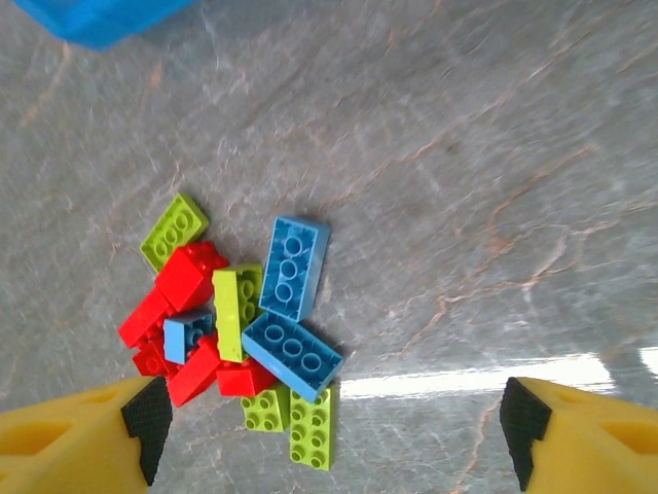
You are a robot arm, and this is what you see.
[request] Which way does the green brick at <181, 223> slide in the picture if it's pulled away from the light-blue studded plastic brick at <304, 364>, right or left?
[reply] left
[request] If the photo were cut along a vertical line running between the yellow-green brick at <312, 421> and the green brick at <181, 223>, which piece would hold the yellow-green brick at <312, 421>, the right or left one?
[reply] right
